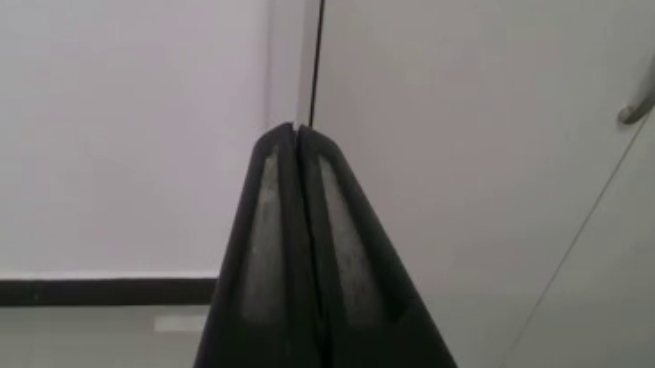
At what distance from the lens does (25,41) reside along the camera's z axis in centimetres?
50.9

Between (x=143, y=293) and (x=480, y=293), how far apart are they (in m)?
0.469

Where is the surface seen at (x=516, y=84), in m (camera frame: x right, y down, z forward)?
(0.102, -0.054, 0.334)

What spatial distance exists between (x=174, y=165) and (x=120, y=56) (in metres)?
0.144

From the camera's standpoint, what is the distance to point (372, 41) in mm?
298

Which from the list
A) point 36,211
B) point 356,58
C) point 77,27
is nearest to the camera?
point 356,58

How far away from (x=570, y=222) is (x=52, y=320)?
2.107ft

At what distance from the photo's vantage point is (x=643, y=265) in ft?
1.563

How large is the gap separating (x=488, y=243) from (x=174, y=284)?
0.468 metres

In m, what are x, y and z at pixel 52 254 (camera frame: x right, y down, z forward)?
(-0.350, 0.090, 0.704)

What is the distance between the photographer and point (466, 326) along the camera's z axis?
0.506 meters

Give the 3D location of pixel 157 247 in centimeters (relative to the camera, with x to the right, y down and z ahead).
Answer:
(-21.6, 8.1, 72.1)

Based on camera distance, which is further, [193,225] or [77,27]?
[193,225]

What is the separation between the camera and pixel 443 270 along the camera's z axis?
17.54 inches

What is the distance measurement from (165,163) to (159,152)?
0.016m

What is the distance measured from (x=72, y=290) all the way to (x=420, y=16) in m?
0.631

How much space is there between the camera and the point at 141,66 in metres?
0.546

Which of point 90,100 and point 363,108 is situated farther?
point 90,100

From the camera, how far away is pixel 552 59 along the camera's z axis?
326 mm

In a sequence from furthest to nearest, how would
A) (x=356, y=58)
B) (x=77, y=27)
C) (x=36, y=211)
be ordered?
1. (x=36, y=211)
2. (x=77, y=27)
3. (x=356, y=58)

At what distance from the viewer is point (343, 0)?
0.279 m

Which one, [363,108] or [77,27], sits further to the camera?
[77,27]

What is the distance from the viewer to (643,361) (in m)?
0.592
